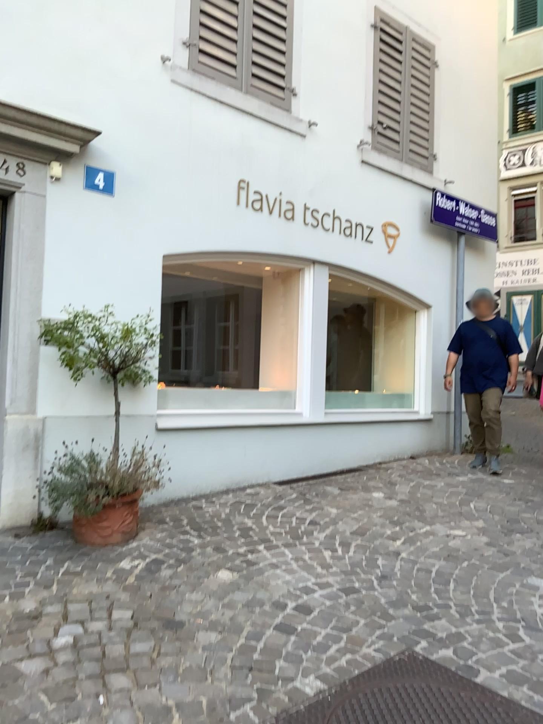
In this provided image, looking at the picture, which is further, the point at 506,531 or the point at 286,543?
the point at 506,531

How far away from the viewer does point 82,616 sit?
8.09 ft

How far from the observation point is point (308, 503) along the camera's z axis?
4.20 metres

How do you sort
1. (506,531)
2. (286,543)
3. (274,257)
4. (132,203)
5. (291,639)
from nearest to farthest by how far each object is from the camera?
1. (291,639)
2. (286,543)
3. (506,531)
4. (132,203)
5. (274,257)

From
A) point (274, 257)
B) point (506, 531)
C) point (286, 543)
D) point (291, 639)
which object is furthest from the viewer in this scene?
point (274, 257)

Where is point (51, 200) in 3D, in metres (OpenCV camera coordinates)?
(-1.33, -0.93, 3.66)

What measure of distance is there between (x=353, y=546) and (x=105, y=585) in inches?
55.5

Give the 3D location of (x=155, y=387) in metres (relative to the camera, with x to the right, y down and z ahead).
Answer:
(-0.76, 0.22, 3.99)

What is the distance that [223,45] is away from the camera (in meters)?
4.55

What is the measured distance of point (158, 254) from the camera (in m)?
4.14

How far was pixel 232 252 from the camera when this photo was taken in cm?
453

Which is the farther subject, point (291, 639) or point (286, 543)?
point (286, 543)

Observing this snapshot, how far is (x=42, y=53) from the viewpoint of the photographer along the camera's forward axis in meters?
3.63

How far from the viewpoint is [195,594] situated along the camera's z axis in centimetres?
273

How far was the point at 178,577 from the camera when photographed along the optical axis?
292cm

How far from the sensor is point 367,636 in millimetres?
2418

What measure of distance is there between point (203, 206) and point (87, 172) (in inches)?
35.4

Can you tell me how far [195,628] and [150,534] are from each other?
122 centimetres

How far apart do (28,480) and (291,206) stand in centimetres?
290

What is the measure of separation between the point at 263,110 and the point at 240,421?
248cm

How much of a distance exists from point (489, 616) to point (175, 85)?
3.80 meters

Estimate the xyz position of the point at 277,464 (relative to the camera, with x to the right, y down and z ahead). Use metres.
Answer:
(0.05, 0.88, 4.84)

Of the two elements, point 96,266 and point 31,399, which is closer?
point 31,399
